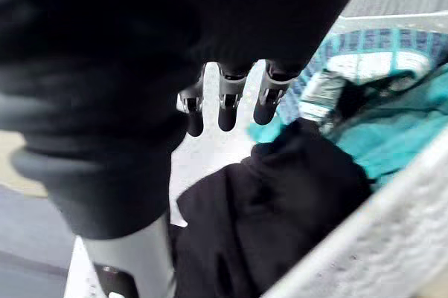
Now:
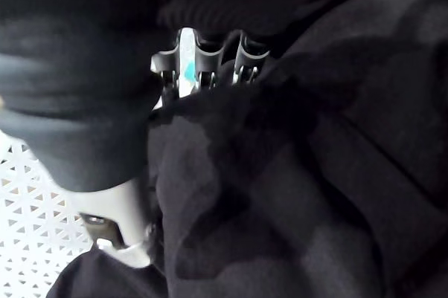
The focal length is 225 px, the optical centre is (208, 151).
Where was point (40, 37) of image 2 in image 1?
on the gripper
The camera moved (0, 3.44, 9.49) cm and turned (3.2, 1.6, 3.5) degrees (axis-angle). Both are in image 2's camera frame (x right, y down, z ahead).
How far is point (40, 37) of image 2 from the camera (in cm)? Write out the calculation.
Match in image 1: it moves with the camera, so can't triangulate
Estimated depth ~ 3.7 cm
